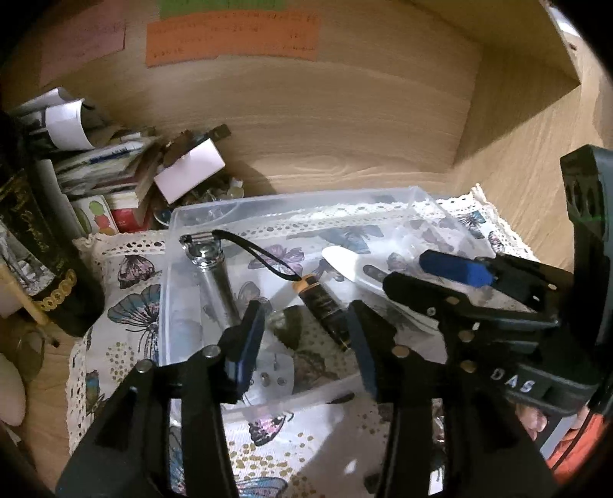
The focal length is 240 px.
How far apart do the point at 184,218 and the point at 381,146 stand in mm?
307

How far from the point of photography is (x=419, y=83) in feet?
0.885

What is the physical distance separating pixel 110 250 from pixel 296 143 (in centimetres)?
26.2

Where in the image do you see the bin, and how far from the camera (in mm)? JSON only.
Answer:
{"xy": [290, 202], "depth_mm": 215}

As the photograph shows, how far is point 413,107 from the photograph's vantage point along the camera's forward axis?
0.299 meters

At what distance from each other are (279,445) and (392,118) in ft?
1.347

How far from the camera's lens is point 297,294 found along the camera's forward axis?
0.693 feet

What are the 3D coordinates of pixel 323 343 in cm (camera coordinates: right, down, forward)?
(1.4, 7.6, 17.8)

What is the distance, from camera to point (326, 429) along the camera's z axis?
127 mm

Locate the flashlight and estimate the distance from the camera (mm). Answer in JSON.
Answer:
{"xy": [215, 283], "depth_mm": 109}

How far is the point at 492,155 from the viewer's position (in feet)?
0.987

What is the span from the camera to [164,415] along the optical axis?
52 millimetres

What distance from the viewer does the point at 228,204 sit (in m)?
0.186

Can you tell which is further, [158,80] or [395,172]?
[395,172]

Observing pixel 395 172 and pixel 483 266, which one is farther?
pixel 395 172

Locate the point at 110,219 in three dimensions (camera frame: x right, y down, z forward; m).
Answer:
(-0.182, -0.026, 0.162)

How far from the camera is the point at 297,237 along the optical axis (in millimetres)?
270

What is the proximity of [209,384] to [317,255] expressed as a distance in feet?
0.658

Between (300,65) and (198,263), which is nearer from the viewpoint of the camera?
(198,263)

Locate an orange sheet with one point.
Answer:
(229,36)

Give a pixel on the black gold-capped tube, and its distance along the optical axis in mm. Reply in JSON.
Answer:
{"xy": [324, 306], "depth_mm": 192}
